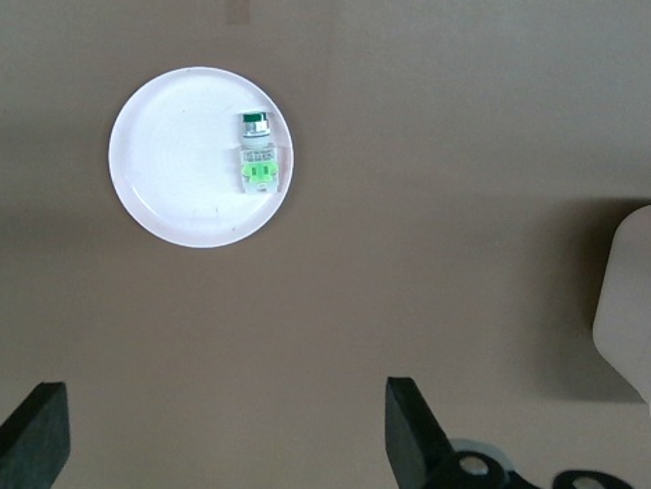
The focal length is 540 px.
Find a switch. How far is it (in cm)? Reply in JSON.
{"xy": [256, 150], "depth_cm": 53.1}
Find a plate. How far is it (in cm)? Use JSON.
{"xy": [171, 168], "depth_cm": 55.5}
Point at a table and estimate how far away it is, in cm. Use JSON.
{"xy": [219, 438], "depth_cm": 63.4}
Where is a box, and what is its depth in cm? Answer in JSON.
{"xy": [650, 306], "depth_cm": 51.0}
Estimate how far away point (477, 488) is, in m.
0.097
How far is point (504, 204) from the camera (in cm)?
58.5
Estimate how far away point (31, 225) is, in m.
0.564
